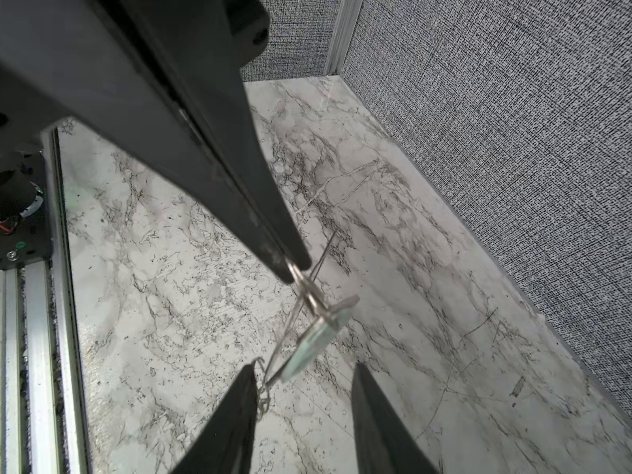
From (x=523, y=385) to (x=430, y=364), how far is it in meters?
0.165

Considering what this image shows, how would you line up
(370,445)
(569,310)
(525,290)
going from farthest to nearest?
(525,290) > (569,310) > (370,445)

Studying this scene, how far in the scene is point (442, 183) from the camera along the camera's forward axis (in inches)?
26.12

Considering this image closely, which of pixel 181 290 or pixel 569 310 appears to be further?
pixel 569 310

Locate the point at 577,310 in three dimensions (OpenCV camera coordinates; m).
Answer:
(0.481, 0.125, 0.512)

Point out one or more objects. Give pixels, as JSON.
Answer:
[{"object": "flat plate", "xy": [316, 341]}, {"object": "keyring", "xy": [308, 287]}]

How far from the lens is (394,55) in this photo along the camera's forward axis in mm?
676

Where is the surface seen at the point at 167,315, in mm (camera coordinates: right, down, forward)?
(-207, 101, 366)

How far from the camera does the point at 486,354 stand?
461mm

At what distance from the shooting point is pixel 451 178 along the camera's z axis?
0.647 meters

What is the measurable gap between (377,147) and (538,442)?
0.587 m

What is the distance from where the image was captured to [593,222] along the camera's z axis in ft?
1.523

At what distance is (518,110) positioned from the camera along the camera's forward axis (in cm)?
50.2

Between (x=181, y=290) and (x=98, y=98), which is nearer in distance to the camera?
(x=98, y=98)

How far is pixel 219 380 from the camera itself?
1.130ft

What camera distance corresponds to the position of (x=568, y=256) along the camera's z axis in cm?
50.3

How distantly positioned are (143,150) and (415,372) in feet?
1.503

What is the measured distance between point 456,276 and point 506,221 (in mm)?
170
